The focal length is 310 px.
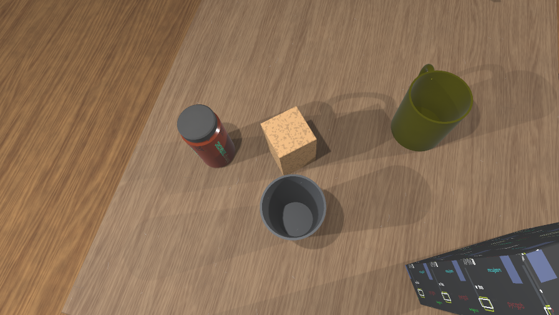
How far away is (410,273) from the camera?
1.513 ft

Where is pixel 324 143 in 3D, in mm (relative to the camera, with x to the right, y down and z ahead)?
(80, -25, 559)

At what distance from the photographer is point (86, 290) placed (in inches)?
19.93

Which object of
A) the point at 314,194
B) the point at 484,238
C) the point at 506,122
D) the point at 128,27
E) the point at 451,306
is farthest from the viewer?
the point at 128,27

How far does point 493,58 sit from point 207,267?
639 millimetres

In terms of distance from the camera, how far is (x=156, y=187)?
558 mm

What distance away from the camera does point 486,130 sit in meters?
0.541

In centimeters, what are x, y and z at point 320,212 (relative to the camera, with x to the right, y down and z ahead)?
(5.7, 7.7, 43.8)

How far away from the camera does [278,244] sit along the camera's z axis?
1.659 ft

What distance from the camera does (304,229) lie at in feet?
1.660

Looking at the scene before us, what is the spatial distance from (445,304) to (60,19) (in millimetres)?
2049

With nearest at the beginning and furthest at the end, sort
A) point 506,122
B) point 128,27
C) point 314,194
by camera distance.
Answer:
point 314,194 < point 506,122 < point 128,27

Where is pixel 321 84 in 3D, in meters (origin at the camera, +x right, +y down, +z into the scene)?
(0.081, -0.140, 0.602)

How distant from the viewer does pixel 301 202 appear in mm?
516

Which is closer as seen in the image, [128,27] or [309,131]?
[309,131]

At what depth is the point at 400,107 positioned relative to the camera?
500mm

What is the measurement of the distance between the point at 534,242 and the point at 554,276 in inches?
2.26

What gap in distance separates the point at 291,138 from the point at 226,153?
0.123 m

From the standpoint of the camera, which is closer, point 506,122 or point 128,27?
point 506,122

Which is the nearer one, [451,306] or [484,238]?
[451,306]

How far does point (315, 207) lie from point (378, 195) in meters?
0.119

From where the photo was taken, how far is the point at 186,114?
0.458 m

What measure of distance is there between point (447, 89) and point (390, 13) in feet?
0.807
